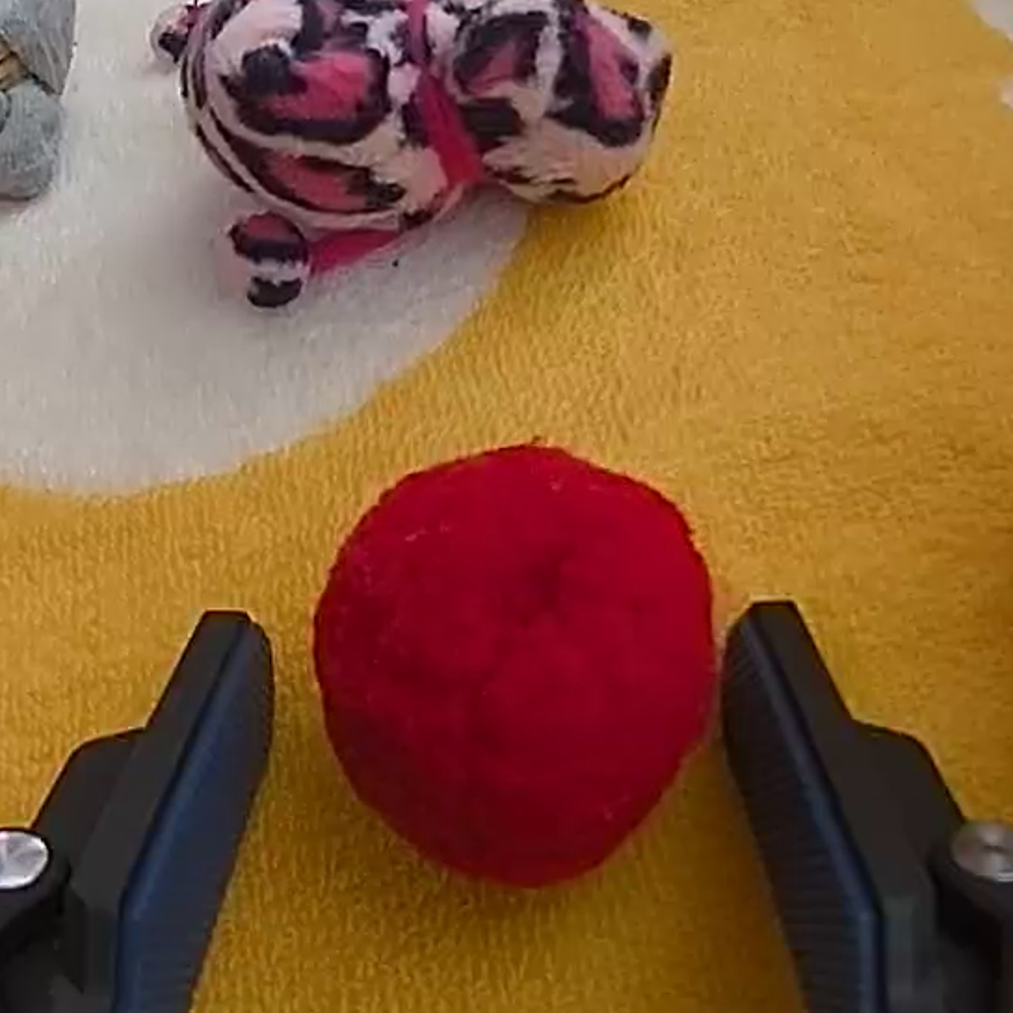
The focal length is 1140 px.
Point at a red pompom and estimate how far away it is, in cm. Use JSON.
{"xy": [519, 606], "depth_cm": 9.4}
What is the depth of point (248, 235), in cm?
15.9
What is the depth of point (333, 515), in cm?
14.2
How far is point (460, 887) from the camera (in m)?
0.11
